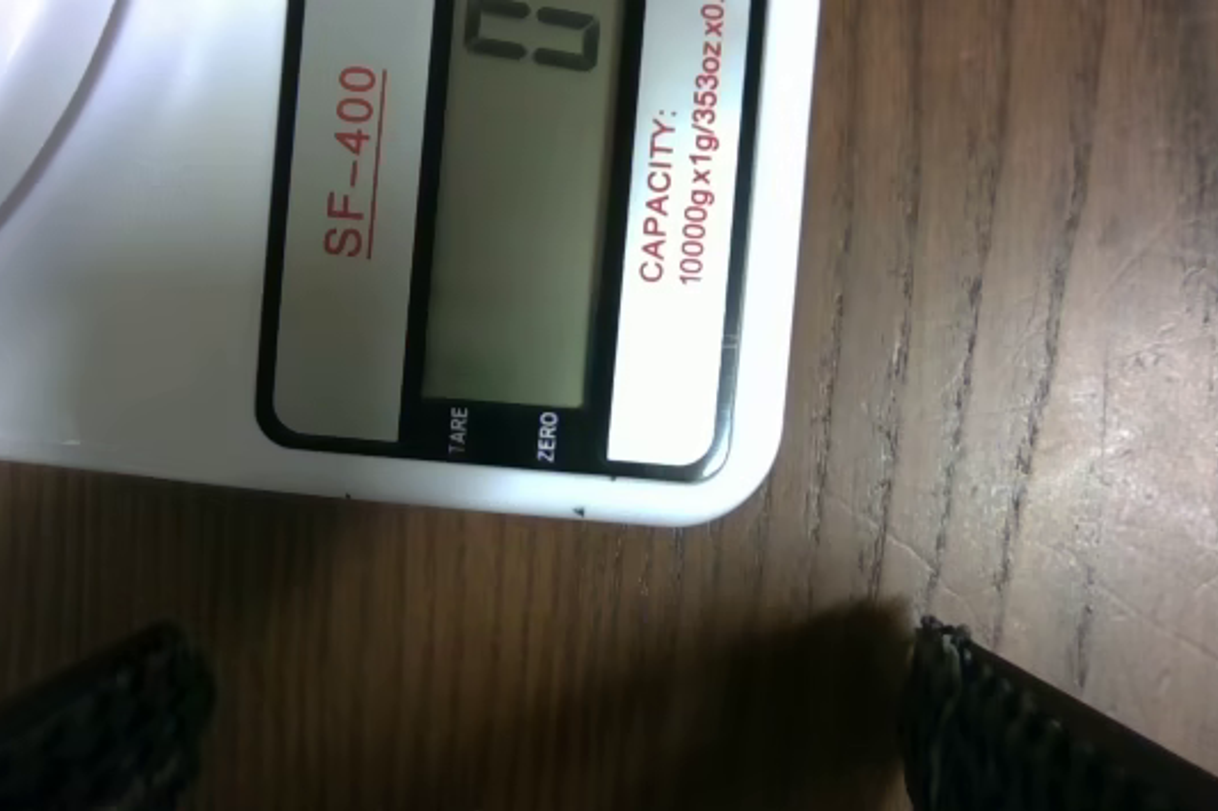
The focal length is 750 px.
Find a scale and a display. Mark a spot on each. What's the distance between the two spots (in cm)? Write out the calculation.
Scale: at (323, 248), depth ≈ 8.8 cm
Display: at (534, 53), depth ≈ 8.8 cm
Offset in the image plane ≈ 3.4 cm
Depth offset = 8.8 − 8.8 = 0.0 cm
Total distance = √(offset in the image plane² + depth offset²) = √(3.4² + 0.0²) = 3.4 cm
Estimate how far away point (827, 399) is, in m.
0.102
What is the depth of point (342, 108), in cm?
8.8
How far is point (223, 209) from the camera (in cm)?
8.8
